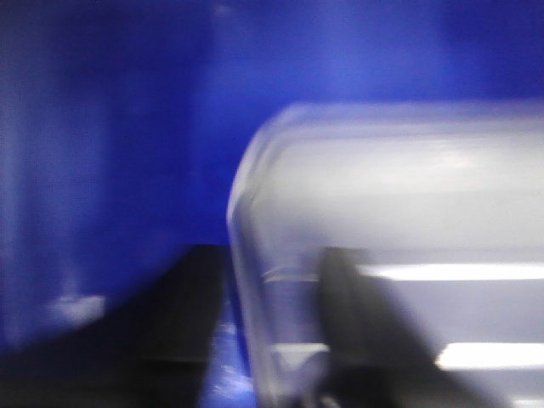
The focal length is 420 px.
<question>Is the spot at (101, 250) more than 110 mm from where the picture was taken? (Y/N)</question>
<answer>Y</answer>
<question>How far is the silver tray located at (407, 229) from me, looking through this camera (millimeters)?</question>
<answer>203</answer>
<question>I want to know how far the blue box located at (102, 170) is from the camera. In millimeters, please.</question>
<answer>230</answer>
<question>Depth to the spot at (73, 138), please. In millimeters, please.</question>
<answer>233</answer>
